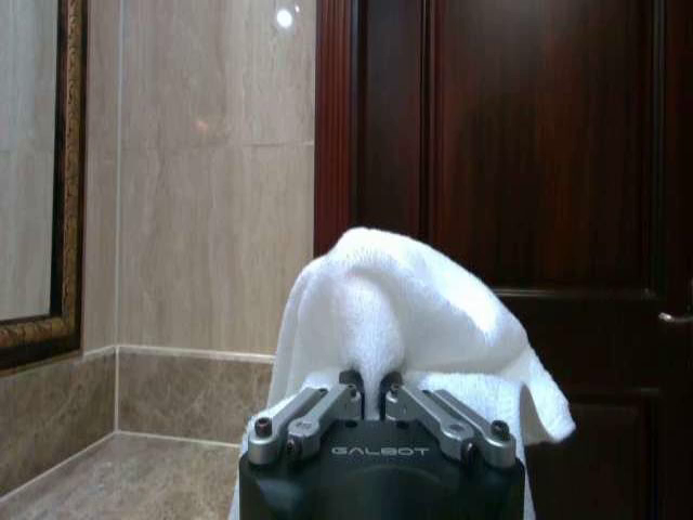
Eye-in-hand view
Q1. Calculate the distance from point <109, 115> to point <355, 336>. [cm] Format: JSON
A1. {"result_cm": 68.5}

Q2. what depth is point <109, 115> at
[cm] Format: JSON
A2. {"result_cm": 65.1}

Q3. If you measured straight from point <591, 137> to point <206, 65> with a ruler, what would you get? [cm] Format: JSON
A3. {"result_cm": 73.6}

Q4. Is point <355, 336> farther from the camera than point <591, 137>, or is it the other way around? Format: JSON
A4. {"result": "point <591, 137>"}

